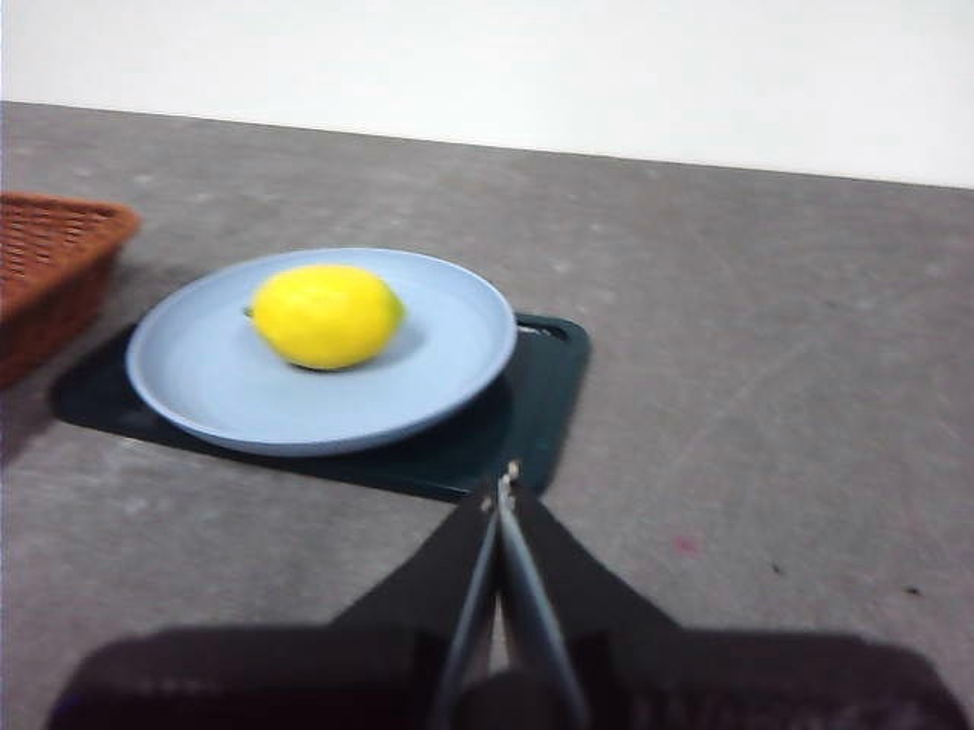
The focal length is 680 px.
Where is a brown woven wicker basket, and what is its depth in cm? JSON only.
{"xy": [58, 289], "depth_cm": 36.5}
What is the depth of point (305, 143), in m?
0.741
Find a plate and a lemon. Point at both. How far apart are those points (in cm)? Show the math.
Plate: pixel (201, 365), depth ≈ 37.2 cm
Lemon: pixel (329, 315), depth ≈ 34.5 cm
Gap in the image plane ≈ 8.0 cm
Depth gap = 37.2 − 34.5 = 2.7 cm
Distance = √(gap in the image plane² + depth gap²) = √(8.0² + 2.7²) = 8.4 cm
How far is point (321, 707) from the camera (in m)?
0.053
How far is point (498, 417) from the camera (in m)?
0.351
